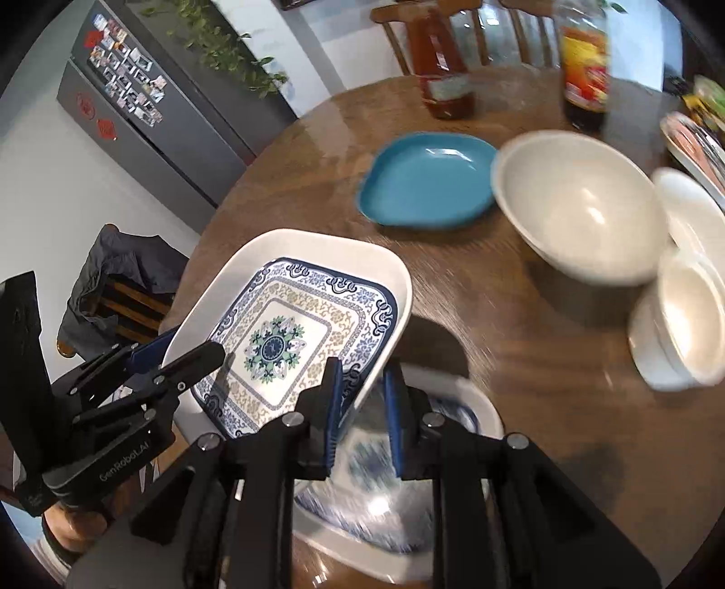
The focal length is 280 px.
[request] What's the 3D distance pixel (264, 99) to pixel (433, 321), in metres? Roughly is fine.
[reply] roughly 1.37 m
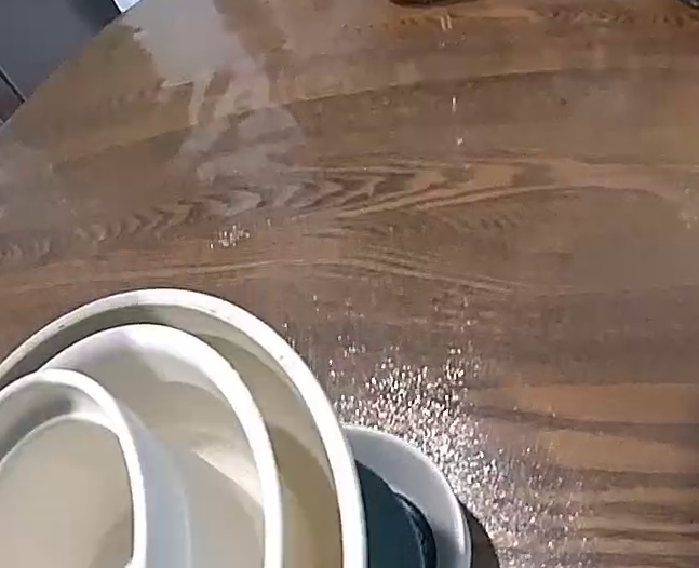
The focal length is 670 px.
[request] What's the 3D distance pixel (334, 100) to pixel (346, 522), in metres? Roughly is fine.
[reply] roughly 0.29 m
